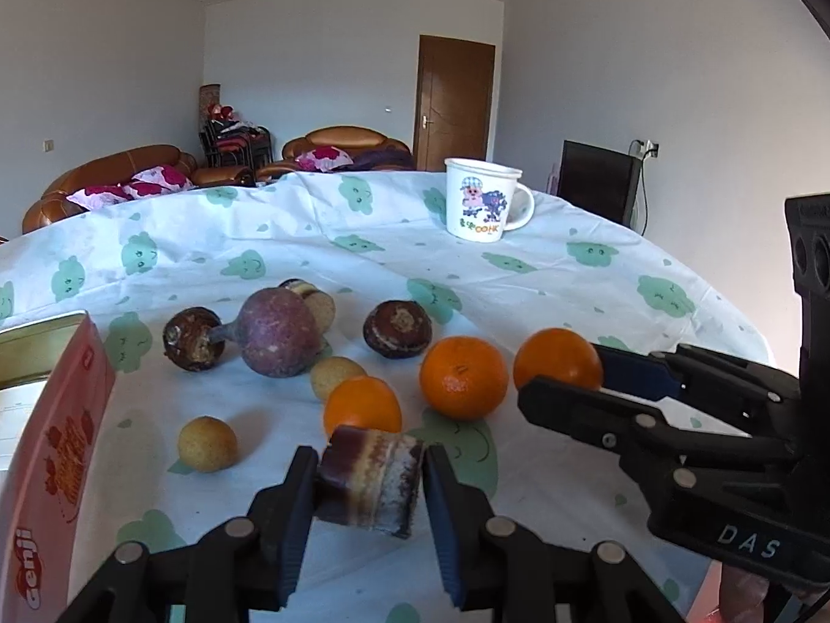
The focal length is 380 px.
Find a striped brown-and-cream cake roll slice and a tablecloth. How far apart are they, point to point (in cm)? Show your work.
Striped brown-and-cream cake roll slice: pixel (370, 483), depth ≈ 10.4 cm
Tablecloth: pixel (595, 286), depth ≈ 34.6 cm
Offset across the image ≈ 27.0 cm
Depth offset = 34.6 - 10.4 = 24.2 cm
Total distance = √(offset across the image² + depth offset²) = √(27.0² + 24.2²) = 36.3 cm
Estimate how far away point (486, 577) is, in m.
0.07
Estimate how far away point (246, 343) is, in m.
0.19
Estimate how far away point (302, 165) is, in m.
3.22
